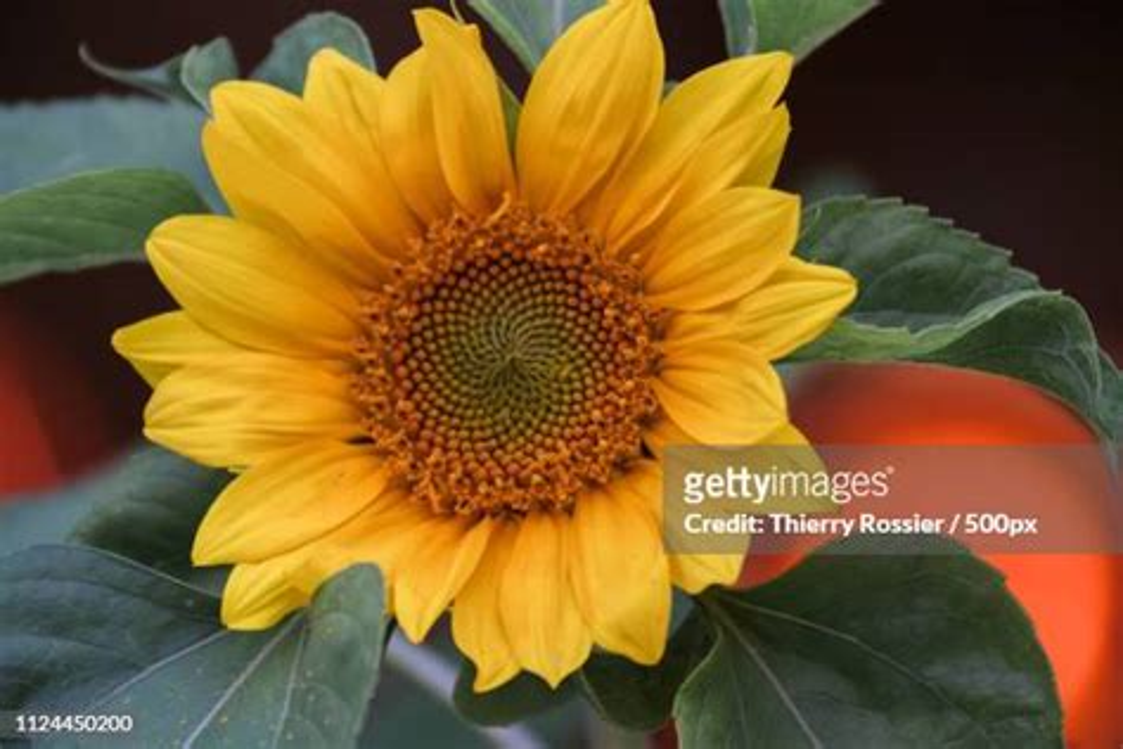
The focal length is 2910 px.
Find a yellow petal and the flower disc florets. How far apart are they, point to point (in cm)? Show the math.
Yellow petal: at (249, 408), depth: about 57.5 cm
Flower disc florets: at (508, 363), depth: about 60.5 cm
Offset in the image plane: about 5.1 cm
Depth offset = 60.5 - 57.5 = 3.0 cm
Distance = sqrt(offset in the image plane^2 + depth offset^2) = sqrt(5.1^2 + 3.0^2) = 5.9 cm
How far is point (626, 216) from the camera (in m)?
0.58
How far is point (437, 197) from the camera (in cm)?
58.5
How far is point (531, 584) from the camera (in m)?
0.56
